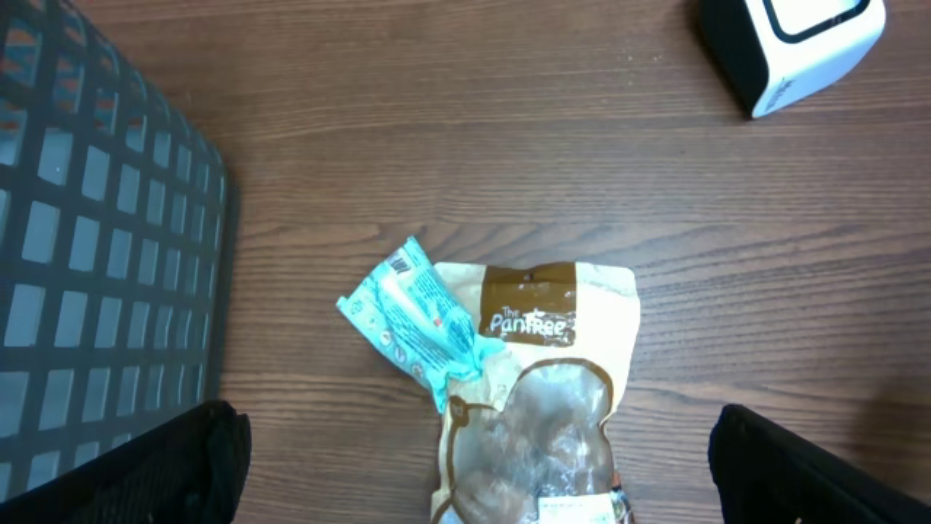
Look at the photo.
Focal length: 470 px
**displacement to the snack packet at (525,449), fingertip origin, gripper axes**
40mm to the right, 179mm down and 158mm forward

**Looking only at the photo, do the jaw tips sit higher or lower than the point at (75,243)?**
lower

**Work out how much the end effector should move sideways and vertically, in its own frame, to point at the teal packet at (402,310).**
45mm to the left and 105mm down

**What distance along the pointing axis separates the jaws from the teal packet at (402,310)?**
about 215mm

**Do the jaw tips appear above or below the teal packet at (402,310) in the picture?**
below

